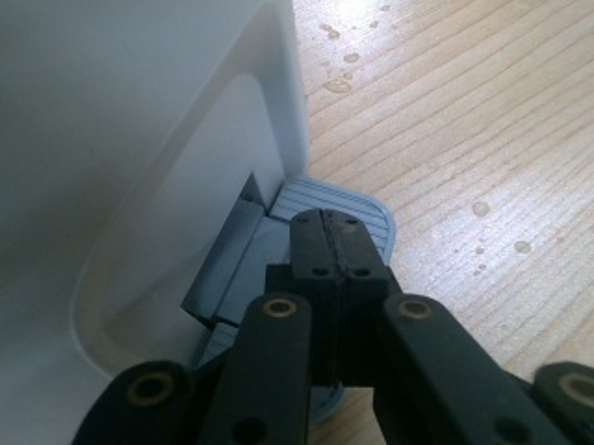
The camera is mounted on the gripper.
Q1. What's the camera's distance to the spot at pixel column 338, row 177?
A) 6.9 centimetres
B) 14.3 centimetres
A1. B

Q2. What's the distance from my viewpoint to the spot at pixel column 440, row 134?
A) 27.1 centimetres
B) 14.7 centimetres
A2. B

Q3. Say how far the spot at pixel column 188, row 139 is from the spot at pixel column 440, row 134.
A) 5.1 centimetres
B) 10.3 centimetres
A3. B

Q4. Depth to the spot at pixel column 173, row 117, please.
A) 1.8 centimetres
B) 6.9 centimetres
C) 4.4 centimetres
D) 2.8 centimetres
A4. B

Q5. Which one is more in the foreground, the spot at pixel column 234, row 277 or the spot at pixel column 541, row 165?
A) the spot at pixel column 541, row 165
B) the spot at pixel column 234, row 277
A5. B

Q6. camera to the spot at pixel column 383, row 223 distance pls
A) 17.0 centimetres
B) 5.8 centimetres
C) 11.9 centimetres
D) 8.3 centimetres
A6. C

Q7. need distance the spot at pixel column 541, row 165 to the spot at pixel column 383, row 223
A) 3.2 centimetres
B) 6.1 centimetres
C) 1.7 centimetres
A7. B

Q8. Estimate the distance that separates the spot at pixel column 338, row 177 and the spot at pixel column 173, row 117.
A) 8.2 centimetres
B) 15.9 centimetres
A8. A

